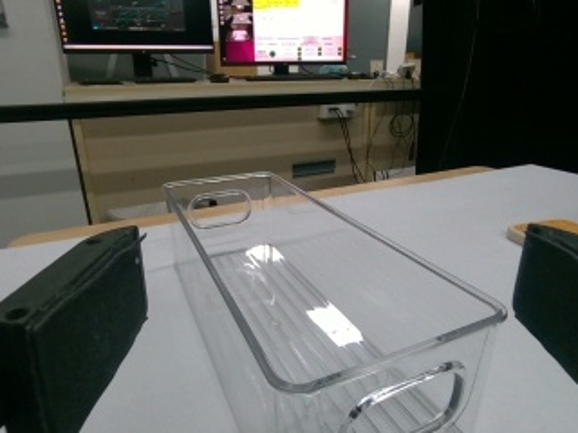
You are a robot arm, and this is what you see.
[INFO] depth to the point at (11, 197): 1.25 meters.
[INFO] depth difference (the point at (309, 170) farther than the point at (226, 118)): 0.24 meters.
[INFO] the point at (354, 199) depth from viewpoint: 0.52 meters.
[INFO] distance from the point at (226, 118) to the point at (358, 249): 1.36 meters.
